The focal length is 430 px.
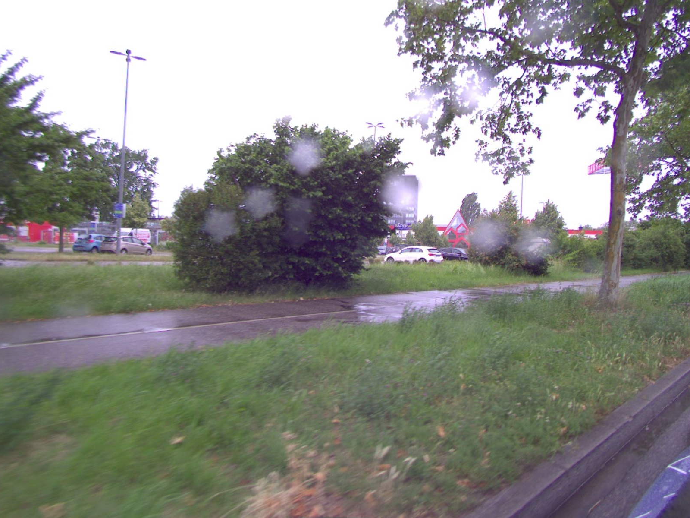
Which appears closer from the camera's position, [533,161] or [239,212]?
[239,212]

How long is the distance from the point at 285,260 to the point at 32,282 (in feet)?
20.7

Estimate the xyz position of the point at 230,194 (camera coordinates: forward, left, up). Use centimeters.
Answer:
(1083, 293, 158)

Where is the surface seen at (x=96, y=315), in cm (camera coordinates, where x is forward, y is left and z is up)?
(782, 458, -99)

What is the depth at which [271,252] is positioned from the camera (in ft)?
41.3

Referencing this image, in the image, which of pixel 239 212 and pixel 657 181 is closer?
pixel 239 212

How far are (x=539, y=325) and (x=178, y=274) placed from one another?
28.5ft

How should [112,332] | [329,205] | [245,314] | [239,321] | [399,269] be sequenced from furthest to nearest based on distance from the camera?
[399,269], [329,205], [245,314], [239,321], [112,332]

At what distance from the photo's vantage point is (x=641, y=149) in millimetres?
18962

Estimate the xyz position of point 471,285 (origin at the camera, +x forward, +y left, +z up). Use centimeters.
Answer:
(1644, -482, -96)

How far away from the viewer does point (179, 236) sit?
11210 millimetres

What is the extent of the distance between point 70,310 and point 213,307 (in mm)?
2627

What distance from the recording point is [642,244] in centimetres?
3560

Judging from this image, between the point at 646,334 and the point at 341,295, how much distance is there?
722 centimetres

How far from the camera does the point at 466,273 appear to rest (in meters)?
19.3

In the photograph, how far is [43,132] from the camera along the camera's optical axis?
25.2 ft

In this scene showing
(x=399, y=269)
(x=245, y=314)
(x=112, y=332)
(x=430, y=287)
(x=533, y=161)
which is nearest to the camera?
(x=112, y=332)

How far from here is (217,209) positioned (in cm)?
1056

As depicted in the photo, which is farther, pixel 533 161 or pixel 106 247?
pixel 106 247

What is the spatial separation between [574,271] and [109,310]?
2345 cm

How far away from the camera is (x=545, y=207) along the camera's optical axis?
138ft

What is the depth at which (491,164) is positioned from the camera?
1292cm

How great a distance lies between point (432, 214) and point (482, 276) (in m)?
37.7
